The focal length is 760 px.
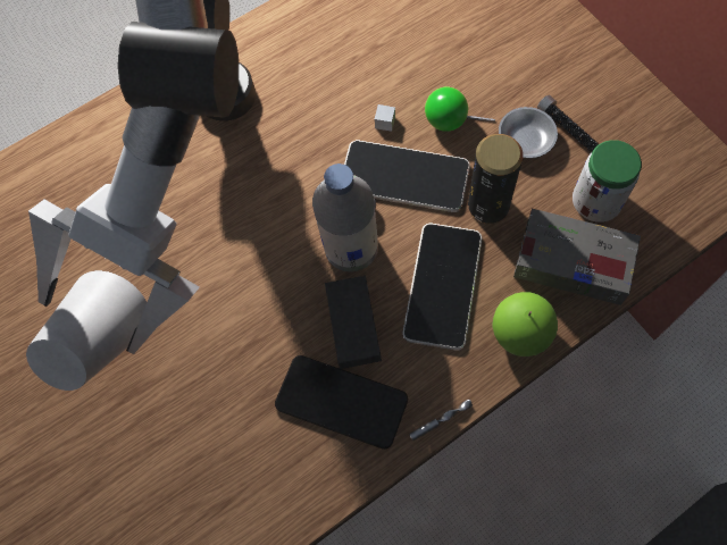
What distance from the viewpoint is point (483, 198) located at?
899 mm

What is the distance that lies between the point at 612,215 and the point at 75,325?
2.049ft

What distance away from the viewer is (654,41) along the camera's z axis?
119.0 centimetres

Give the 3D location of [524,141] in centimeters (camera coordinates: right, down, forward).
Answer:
(21.2, -17.3, 99.6)

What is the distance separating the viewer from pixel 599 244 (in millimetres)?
897

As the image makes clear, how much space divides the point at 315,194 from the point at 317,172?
16.8 centimetres

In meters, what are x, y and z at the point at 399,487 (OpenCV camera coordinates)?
(0.081, 0.483, 1.709)

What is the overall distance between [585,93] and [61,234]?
69.9 centimetres

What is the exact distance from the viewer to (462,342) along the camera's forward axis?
2.941 ft

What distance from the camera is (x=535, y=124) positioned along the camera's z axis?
100.2 centimetres

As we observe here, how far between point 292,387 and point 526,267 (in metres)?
0.31

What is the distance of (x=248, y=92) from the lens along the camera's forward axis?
1.01 meters

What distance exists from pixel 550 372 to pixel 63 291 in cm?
117.4

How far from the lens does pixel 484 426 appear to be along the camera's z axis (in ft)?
5.73

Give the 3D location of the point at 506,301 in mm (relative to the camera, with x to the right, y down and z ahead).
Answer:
(163, 33, 864)

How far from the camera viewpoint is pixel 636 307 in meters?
1.77

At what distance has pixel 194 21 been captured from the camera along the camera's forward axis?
54.0 centimetres
